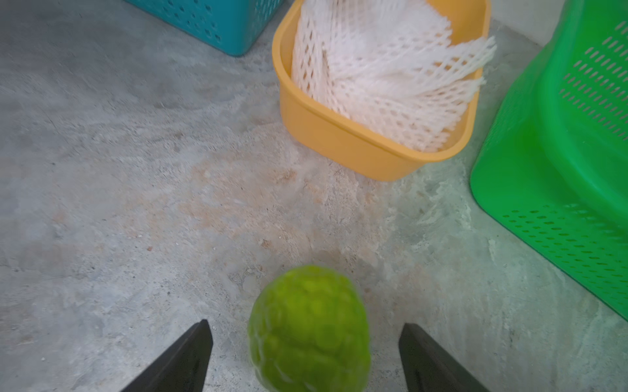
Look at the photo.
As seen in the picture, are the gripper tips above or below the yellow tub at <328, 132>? below
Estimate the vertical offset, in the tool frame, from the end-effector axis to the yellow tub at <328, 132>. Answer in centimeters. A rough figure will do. 6 centimeters up
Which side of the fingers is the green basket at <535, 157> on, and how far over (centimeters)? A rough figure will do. 17 centimeters to the right
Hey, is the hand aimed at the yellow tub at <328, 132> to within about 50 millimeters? no
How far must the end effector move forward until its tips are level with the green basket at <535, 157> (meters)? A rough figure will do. 0.10 meters
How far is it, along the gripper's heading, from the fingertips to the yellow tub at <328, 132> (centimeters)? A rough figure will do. 12 centimeters
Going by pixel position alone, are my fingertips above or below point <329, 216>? below
